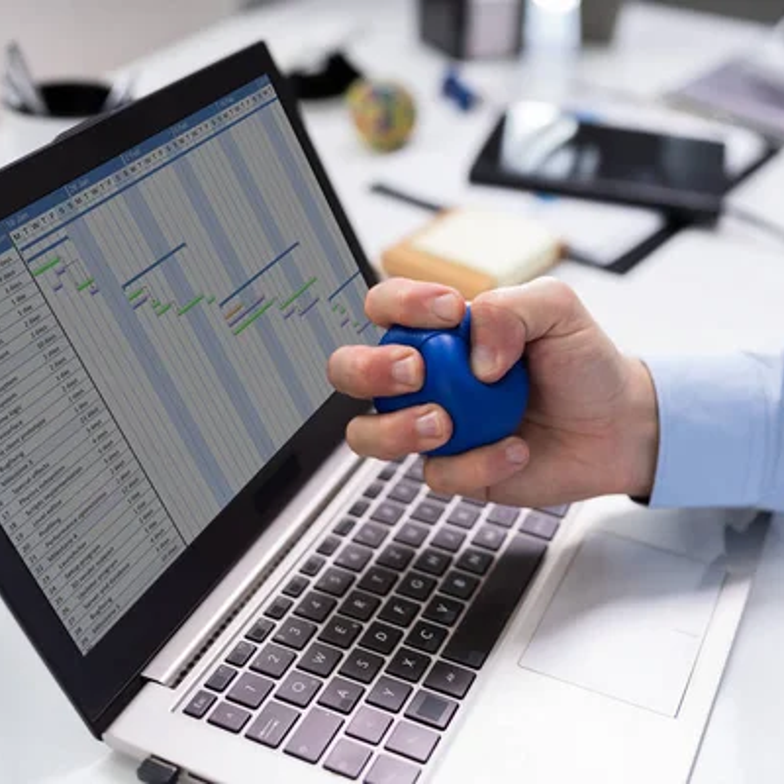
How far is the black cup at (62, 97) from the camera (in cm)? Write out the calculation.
Edges: (13, 108), (105, 107)
Physical size across the view ~ 7.4 cm
Size in the image = sqrt((105 - 13)**2 + (108 - 107)**2) = 92 px
Focal length ~ 1020 px
Depth = focal length * physical size / size in the image = 1020 * 7.4 / 92 = 82.0 cm
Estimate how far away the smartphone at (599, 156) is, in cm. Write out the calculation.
Edges: (486, 139), (728, 182)
Physical size across the view ~ 22.0 cm
Size in the image = sqrt((728 - 486)**2 + (182 - 139)**2) = 246 px
Depth = focal length * physical size / size in the image = 1020 * 22.0 / 246 = 91.2 cm
